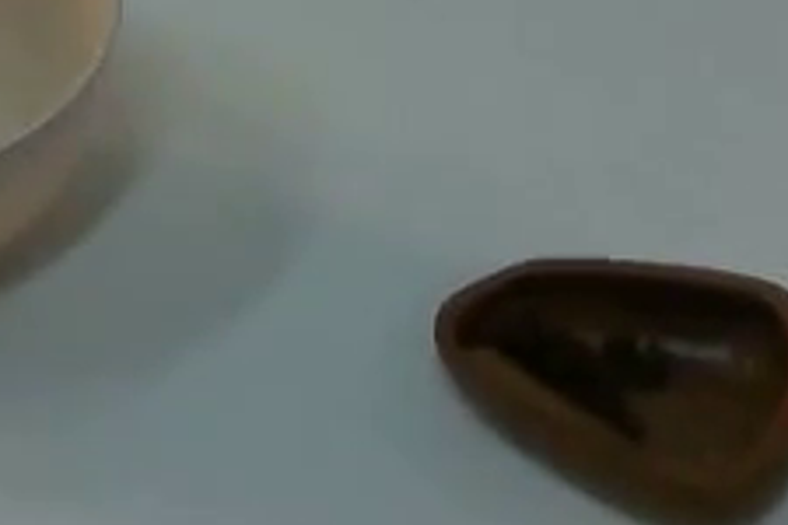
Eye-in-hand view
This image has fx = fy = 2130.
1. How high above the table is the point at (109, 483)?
0.0 cm.
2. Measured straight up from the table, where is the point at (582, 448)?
1.6 cm.
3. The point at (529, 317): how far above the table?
1.6 cm.
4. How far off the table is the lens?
42.3 cm.
